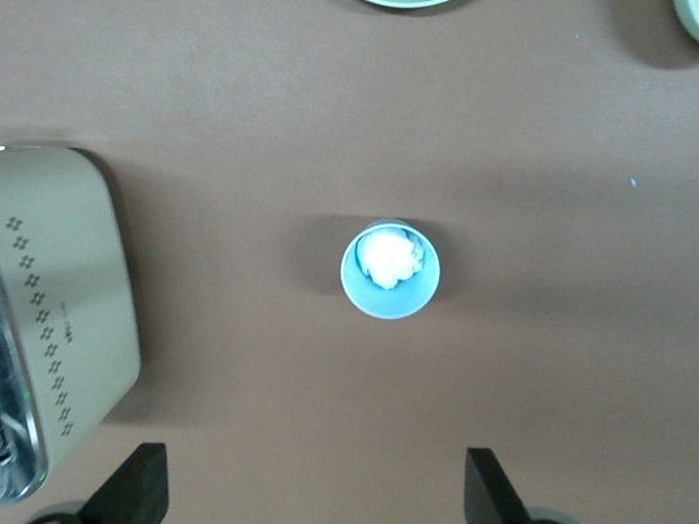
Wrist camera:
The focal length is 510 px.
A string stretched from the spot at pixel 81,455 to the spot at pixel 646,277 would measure 24.4 inches.
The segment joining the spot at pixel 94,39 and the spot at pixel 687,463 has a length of 27.7 inches.
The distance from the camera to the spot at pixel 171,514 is 22.5 inches.
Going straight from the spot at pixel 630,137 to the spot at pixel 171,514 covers 24.2 inches.
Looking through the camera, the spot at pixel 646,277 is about 18.4 inches away.
